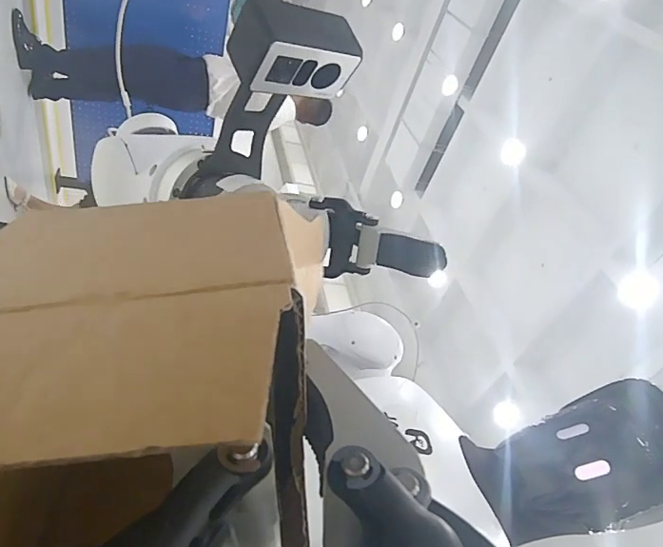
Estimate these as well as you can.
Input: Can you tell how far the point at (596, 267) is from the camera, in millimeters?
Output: The range from the camera to the point at (596, 267) is 4108 mm.
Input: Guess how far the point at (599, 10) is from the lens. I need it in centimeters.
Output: From the viewpoint of this photo, the point at (599, 10) is 402.7 cm away.
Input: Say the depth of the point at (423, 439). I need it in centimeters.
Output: The depth of the point at (423, 439) is 49.1 cm.
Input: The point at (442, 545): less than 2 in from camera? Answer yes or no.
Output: No.
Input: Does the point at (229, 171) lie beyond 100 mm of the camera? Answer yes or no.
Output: Yes.
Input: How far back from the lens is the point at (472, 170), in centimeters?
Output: From the lens, the point at (472, 170) is about 506.4 cm away.
